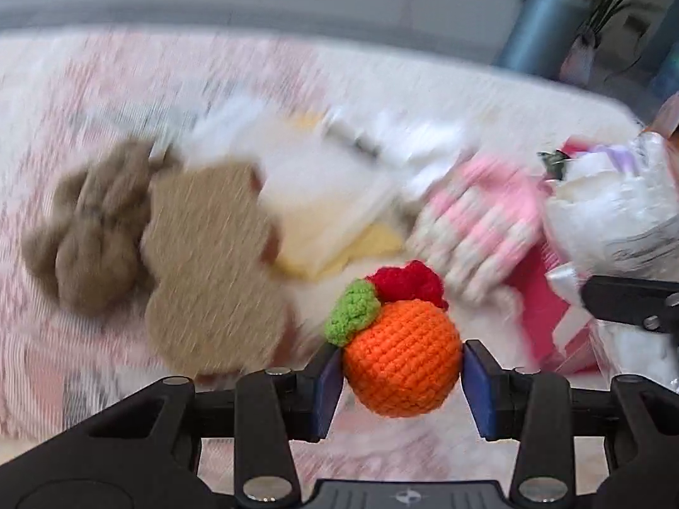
For the orange crocheted fruit at column 403, row 363, is its width over 7.3 cm? (yes/no) No.
how far away is the orange crocheted fruit at column 403, row 363 from the camera in this shot
Roughly is fine. 13 cm.
